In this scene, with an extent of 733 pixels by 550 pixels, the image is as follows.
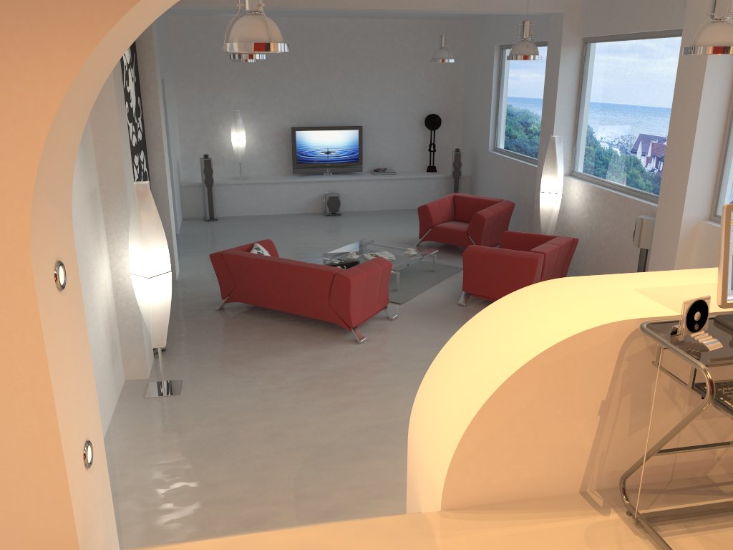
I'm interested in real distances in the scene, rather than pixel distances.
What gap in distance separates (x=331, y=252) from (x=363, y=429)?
3908mm

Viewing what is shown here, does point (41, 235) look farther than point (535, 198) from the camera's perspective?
No

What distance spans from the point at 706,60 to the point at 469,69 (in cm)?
678

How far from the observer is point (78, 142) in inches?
87.9

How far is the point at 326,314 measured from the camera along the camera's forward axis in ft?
21.2

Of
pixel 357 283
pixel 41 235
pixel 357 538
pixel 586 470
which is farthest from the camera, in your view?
pixel 357 283

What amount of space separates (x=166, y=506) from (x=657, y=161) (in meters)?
6.04

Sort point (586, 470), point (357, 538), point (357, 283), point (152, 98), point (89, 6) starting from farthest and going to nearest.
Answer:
point (152, 98) → point (357, 283) → point (586, 470) → point (357, 538) → point (89, 6)

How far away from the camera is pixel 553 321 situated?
2449 mm

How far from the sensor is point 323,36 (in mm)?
11738

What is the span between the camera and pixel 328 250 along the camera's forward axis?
31.5 feet

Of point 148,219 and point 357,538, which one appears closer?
point 357,538

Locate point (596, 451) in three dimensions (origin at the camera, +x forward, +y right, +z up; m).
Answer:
(2.50, 0.91, -0.69)

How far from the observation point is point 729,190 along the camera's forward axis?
5998mm

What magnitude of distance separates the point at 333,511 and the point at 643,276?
2.33 metres

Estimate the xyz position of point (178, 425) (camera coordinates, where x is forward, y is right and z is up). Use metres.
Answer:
(4.89, -1.45, -1.16)

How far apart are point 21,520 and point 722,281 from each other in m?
2.50

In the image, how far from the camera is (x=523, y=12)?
26.7ft

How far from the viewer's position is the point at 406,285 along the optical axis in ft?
26.3

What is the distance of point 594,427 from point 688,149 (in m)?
4.55

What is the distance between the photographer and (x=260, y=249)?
710 centimetres

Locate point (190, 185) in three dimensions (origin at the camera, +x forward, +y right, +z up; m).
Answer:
(11.47, -3.17, 1.62)

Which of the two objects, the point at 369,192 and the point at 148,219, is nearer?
the point at 148,219
